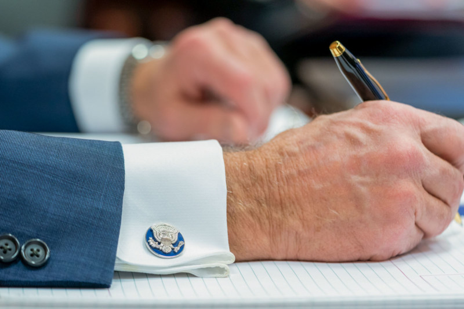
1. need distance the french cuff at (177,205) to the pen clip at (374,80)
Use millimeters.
119 millimeters
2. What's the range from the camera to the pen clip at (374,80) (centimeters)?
37.4 centimeters
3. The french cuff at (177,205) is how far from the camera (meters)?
0.345 meters
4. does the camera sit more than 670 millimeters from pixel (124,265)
No
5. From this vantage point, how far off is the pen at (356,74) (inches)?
14.5 inches
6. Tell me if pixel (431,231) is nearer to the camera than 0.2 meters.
No
